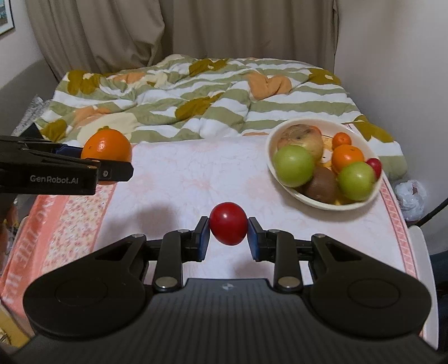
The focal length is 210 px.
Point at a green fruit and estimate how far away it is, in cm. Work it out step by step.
Pixel: (293, 162)
Endpoints: (286, 145), (302, 184)
Apparent size = √((302 − 286)² + (184 − 145)²) = 42 px
Physical size ≈ 5.2 cm
Distance from the camera = focal length × physical size / apparent size = 210 × 5.2 / 42 = 26.0 cm
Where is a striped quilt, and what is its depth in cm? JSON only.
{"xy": [184, 97], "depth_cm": 87.8}
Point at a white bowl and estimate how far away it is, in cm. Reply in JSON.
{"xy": [329, 128], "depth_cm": 35.8}
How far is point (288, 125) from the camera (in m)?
0.357
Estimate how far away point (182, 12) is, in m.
1.009
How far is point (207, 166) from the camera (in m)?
0.345
